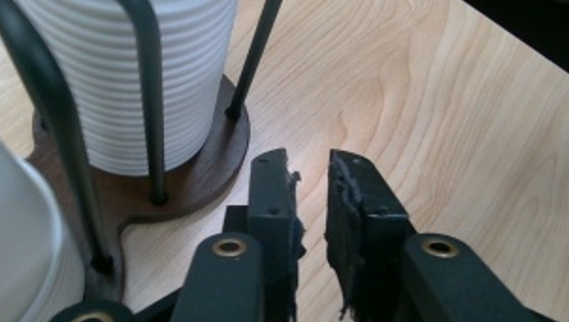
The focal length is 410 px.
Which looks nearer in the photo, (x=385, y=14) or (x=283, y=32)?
(x=283, y=32)

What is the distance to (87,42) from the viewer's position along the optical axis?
12.2 centimetres

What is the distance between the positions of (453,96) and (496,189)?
0.075 m

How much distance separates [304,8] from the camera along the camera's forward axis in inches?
12.13

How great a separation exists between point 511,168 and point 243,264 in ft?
0.884

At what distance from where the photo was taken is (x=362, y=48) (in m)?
0.302

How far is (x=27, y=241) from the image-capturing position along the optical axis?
0.340 feet

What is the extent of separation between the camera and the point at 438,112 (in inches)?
11.38

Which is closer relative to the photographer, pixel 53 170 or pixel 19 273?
pixel 19 273

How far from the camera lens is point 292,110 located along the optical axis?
10.01 inches

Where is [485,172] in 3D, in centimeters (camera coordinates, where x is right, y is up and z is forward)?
(13.1, -0.8, 27.2)

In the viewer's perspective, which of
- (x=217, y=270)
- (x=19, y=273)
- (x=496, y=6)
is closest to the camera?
(x=217, y=270)

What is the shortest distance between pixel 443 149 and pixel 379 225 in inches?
8.61

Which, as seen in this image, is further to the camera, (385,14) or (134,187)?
(385,14)

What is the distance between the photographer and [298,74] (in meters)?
0.271

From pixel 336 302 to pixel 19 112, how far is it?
0.186 meters

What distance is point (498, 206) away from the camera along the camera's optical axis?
259 mm

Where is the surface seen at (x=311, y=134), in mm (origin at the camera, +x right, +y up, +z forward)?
(16, 16, 248)

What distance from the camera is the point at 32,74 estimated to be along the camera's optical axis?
78 millimetres

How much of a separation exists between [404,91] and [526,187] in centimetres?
10.3

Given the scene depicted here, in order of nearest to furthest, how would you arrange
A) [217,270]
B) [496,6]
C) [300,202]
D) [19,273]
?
[217,270] → [19,273] → [300,202] → [496,6]

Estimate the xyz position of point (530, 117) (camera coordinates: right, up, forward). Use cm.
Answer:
(18.4, 3.2, 31.5)

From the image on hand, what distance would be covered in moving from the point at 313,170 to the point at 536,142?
17.8 cm
